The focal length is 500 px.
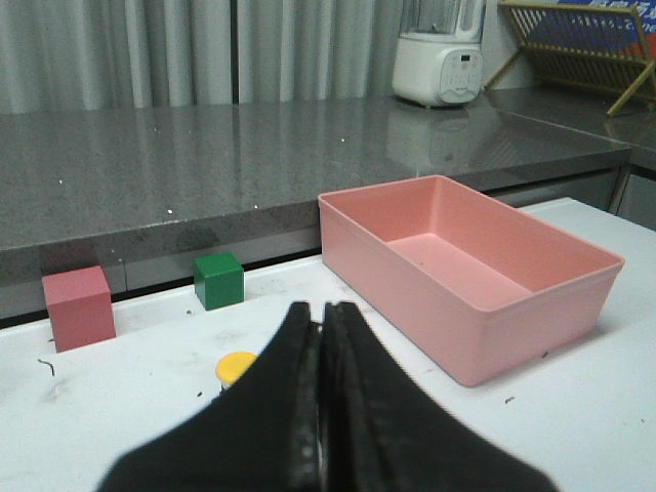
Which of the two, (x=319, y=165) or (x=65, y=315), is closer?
(x=65, y=315)

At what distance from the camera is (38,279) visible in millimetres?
564

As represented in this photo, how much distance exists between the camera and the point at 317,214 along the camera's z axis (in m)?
0.720

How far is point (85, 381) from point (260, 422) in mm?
503

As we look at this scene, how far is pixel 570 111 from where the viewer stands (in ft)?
4.628

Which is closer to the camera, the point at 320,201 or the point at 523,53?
the point at 320,201

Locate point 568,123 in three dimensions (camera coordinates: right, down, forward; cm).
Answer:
(60.0, -25.0, 126.9)

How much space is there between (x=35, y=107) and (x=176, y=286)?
656 mm

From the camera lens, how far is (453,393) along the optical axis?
0.509 metres

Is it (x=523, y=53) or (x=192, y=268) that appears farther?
(x=523, y=53)

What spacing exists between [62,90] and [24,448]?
0.871 m

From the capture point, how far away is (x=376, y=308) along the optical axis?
62.2 cm

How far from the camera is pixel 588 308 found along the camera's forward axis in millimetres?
580

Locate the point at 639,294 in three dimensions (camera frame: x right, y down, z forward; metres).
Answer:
(0.437, 0.101, 0.715)

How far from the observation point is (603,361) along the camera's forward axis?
572 millimetres

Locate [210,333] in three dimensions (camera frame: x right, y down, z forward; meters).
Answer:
(-0.135, 0.126, 0.574)

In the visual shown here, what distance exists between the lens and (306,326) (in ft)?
0.360

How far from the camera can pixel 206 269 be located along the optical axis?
1.989 ft

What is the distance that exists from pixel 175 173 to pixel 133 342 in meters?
0.299

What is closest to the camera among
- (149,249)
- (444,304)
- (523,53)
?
(444,304)

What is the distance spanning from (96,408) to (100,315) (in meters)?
0.106

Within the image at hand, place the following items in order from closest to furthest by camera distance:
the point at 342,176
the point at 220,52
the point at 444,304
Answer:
the point at 444,304, the point at 342,176, the point at 220,52

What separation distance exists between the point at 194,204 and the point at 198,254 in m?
0.068
